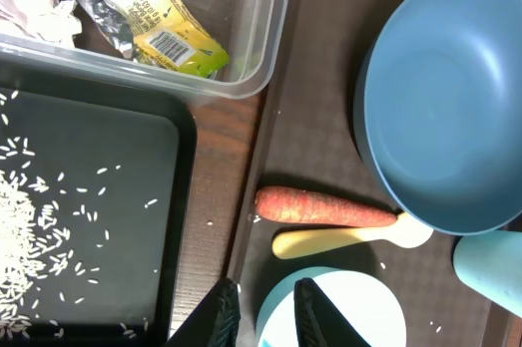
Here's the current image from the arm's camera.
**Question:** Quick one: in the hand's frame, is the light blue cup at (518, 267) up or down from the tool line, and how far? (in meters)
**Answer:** For the arm to point straight at the light blue cup at (518, 267), its up/down shift in the gripper frame is 0.097 m down.

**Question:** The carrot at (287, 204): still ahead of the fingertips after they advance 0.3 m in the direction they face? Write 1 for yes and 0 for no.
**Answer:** 0

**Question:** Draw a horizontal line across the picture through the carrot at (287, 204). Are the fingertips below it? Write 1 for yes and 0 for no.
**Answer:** 1.

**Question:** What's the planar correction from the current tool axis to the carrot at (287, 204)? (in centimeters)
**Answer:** Aligning the claw with the carrot at (287, 204) in the gripper's frame takes 1.9 cm right and 5.0 cm down.

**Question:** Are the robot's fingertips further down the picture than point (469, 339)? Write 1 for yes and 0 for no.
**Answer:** 0.

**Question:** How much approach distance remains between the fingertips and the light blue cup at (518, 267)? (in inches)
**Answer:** The light blue cup at (518, 267) is 4.8 in ahead.

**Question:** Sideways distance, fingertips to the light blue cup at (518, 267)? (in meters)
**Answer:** For the light blue cup at (518, 267): 0.197 m right.

